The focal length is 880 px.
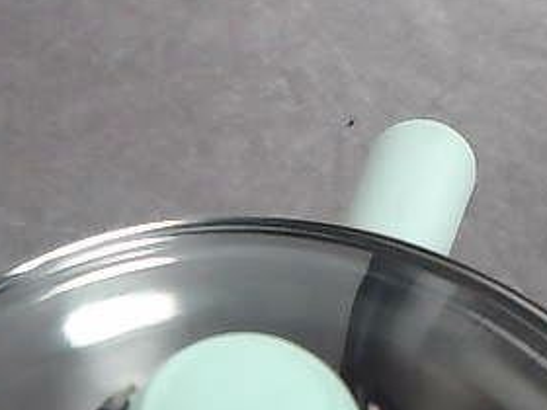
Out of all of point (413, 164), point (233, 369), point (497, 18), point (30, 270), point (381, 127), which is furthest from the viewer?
point (497, 18)

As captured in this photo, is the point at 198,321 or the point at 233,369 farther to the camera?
the point at 198,321

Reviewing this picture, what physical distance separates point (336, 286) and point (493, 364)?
0.037 meters

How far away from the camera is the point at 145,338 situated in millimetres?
194

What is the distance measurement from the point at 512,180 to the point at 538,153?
2.7 centimetres

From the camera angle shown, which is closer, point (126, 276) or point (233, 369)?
point (233, 369)

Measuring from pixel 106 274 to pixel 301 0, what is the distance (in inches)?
14.91

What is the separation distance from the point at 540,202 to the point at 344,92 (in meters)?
0.118

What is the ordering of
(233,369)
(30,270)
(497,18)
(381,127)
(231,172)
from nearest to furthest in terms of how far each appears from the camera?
1. (233,369)
2. (30,270)
3. (231,172)
4. (381,127)
5. (497,18)

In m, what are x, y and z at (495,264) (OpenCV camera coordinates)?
(0.096, 0.026, 0.389)

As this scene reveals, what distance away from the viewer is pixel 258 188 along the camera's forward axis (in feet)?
1.367

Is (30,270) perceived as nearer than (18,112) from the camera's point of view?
Yes

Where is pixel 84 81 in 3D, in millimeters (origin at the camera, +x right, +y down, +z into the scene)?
(-101, -67, 472)

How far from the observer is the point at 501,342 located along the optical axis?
18.3cm

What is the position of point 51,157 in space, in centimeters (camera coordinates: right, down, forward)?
(-10.7, -2.3, 42.5)

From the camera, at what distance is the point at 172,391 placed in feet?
0.374

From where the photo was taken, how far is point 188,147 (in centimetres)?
43.6

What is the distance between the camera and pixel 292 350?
0.399ft

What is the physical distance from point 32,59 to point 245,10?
12.9cm

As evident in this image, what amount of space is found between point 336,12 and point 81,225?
0.226m

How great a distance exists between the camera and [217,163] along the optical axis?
0.428m

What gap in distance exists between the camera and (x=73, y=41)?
49.8cm

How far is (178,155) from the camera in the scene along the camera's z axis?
43.2cm
